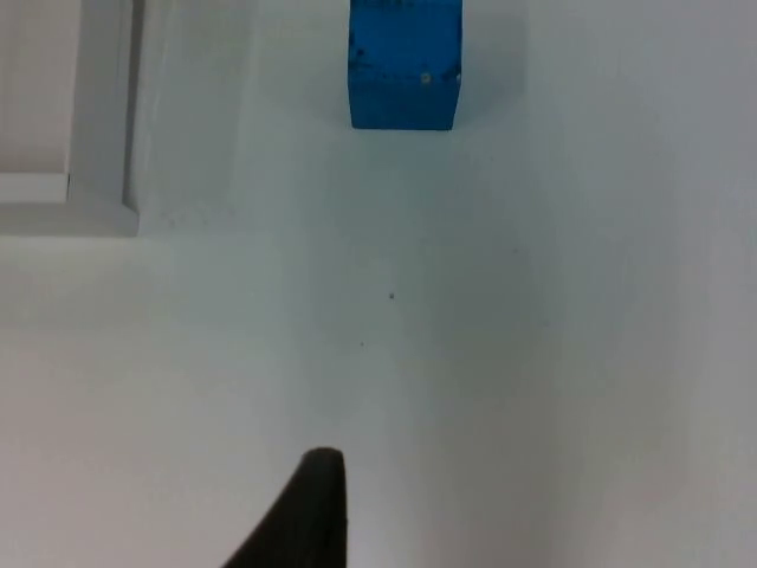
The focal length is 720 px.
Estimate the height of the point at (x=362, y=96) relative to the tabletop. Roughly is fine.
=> Approx. 36 mm.
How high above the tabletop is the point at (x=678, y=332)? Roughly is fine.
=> Approx. 0 mm.
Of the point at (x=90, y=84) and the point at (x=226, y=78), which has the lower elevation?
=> The point at (x=226, y=78).
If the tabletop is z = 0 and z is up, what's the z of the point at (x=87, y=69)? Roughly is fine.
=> Approx. 52 mm.
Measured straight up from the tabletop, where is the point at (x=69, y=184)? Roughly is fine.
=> Approx. 71 mm.
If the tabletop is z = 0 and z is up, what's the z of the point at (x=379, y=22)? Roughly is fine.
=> Approx. 53 mm.
